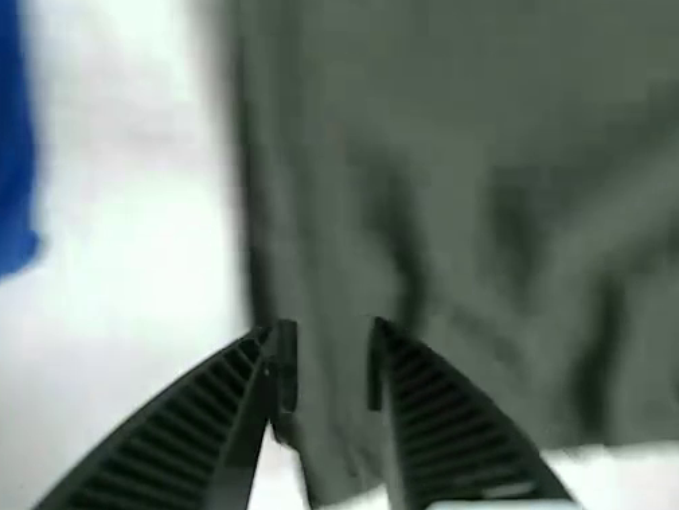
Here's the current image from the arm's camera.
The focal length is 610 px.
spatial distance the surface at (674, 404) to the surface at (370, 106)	13 cm.
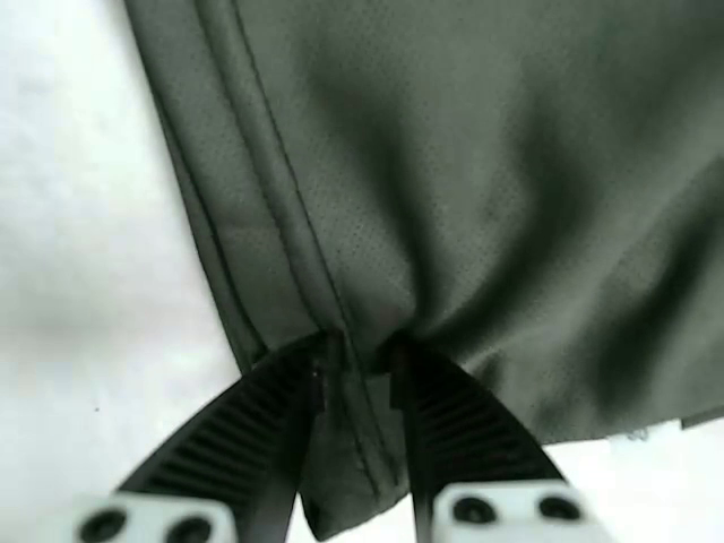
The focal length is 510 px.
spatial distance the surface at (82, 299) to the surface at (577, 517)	11 cm.
